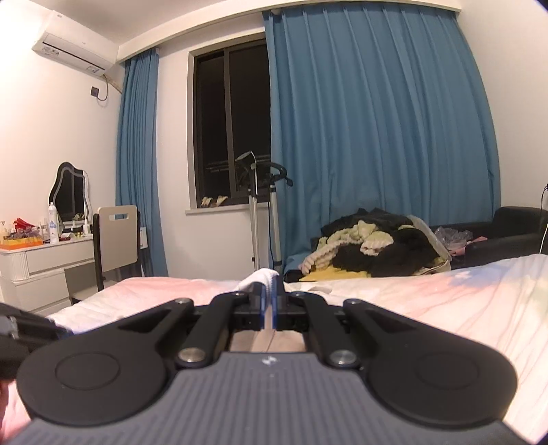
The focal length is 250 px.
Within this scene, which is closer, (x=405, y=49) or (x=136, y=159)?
(x=405, y=49)

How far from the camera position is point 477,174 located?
1327mm

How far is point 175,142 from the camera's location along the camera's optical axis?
1.900m

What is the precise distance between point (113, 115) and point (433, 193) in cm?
261.0

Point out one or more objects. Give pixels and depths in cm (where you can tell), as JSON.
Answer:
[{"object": "white garment", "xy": [262, 276]}, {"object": "black sofa", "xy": [514, 225]}, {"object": "metal stand", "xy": [275, 222], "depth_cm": 137.8}, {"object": "chair", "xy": [116, 236], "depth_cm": 121.1}, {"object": "white dresser", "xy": [41, 264]}]

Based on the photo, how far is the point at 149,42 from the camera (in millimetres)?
1640

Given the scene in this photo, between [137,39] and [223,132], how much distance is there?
1304 millimetres

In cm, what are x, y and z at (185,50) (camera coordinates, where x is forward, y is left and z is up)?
(179.5, 73.0, 150.6)

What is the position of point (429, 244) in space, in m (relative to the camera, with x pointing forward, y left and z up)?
(1.097, -0.810, -0.120)

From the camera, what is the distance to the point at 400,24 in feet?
4.275

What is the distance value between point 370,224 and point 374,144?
0.563m

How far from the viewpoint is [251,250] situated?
5.859 feet

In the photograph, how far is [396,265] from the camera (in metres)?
1.039

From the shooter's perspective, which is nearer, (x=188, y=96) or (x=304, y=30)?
(x=304, y=30)

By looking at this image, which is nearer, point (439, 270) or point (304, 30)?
point (439, 270)

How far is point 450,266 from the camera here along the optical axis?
100.1cm

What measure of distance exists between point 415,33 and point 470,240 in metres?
1.541

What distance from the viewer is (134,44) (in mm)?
1678
